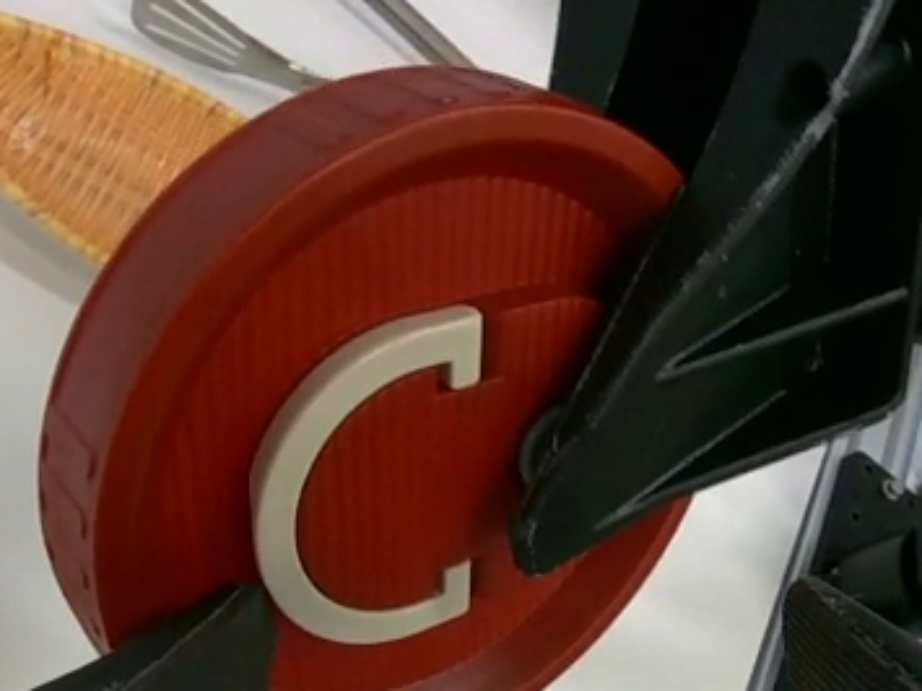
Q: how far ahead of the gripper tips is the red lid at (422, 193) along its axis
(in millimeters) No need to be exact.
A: The red lid: 29 mm.
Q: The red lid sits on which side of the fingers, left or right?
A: left
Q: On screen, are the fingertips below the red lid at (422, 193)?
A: Yes.
